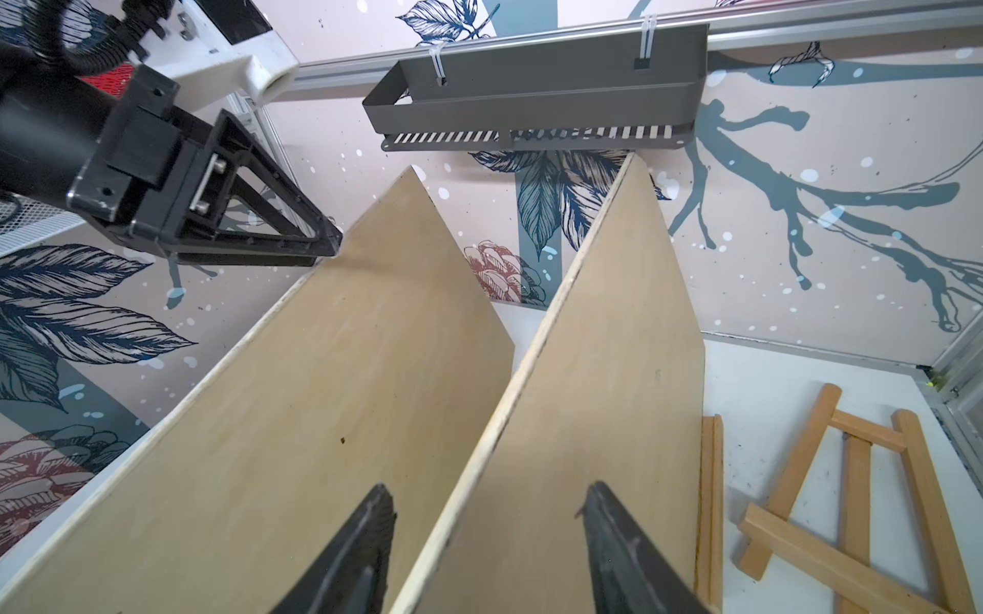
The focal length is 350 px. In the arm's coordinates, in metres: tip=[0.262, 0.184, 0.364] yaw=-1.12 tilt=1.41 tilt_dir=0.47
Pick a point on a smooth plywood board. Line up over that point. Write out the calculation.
Smooth plywood board: at (377, 361)
Spot straight below the gripper: (512, 588)
Offset right in the image: about -0.104 m
Offset up in the image: about 0.149 m
Image right, in the arm's axes = (cos(yaw), sin(yaw)) = (cos(-1.12), sin(-1.12)) = (0.436, -0.900)
Image up, in the arm's axes = (-sin(yaw), cos(yaw)) = (0.900, 0.436)
Move = offset right * image right + offset up * image up = -0.104 * (0.436, -0.900) + 0.149 * (0.900, 0.436) = (0.089, 0.159) m
Goal = tip + move = (0.262, 0.184) + (0.089, 0.159) = (0.351, 0.343) m
Length of the move = sqrt(0.089^2 + 0.159^2) = 0.182 m
Lined up already (within 0.02 m)? 0.182 >= 0.02, so no
